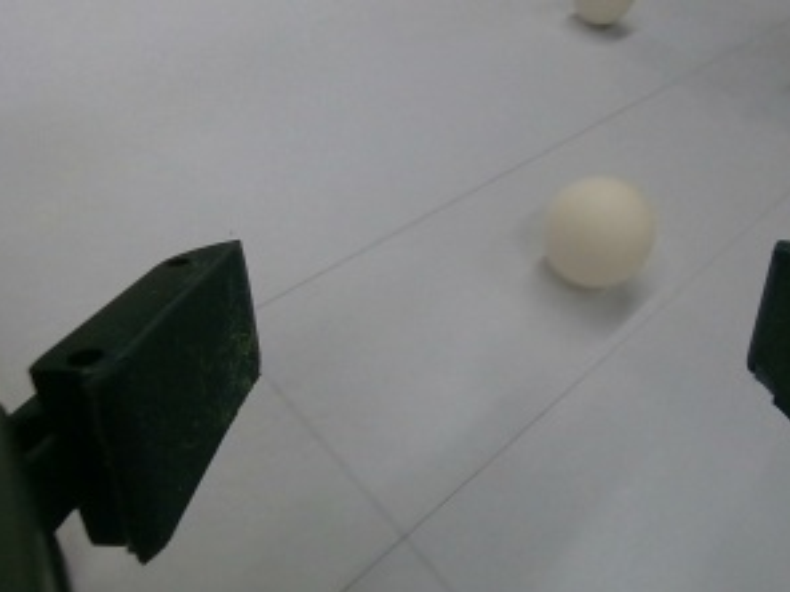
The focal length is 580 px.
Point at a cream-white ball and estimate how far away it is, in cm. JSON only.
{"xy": [599, 214], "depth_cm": 19.8}
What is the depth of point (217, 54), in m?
0.293
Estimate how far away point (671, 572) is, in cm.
15.6
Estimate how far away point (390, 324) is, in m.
0.198
